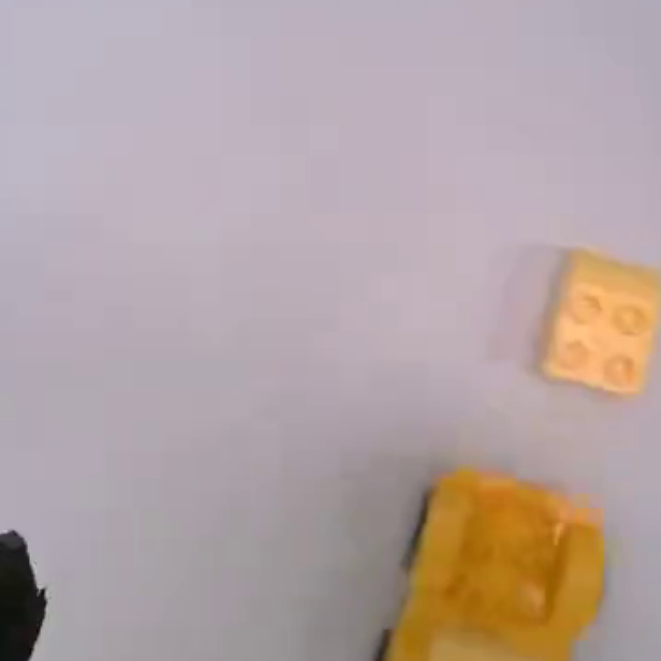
whats the distance to the wheeled yellow vehicle from the gripper fingers
I need it in cm.
=> ~12 centimeters.
What direction, left or right, puts the gripper in line with the four-stud block?
=> Right.
How far forward of the tool tip is the four-stud block, along the tool axis in cm?
=> ~13 centimeters.
